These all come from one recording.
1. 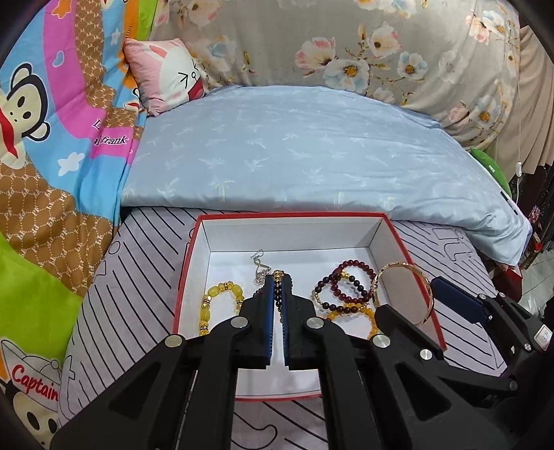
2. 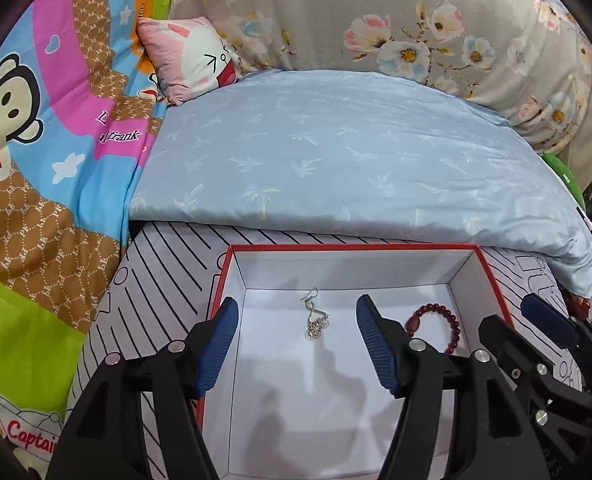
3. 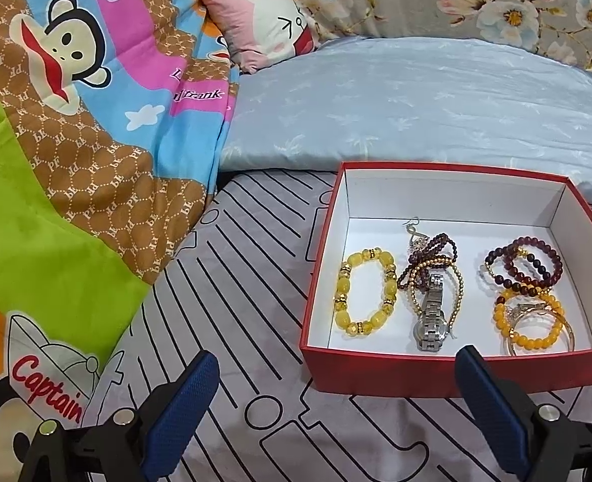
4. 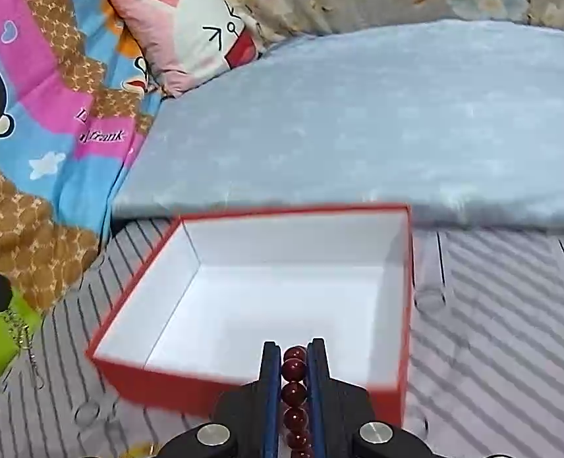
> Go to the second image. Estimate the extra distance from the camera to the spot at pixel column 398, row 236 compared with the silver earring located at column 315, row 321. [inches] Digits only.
1.6
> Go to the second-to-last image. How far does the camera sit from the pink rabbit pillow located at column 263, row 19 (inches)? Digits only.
27.3
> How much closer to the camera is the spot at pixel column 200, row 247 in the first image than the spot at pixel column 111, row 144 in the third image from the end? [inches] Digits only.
2.6
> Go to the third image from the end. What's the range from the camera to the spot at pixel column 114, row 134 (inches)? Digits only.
12.3
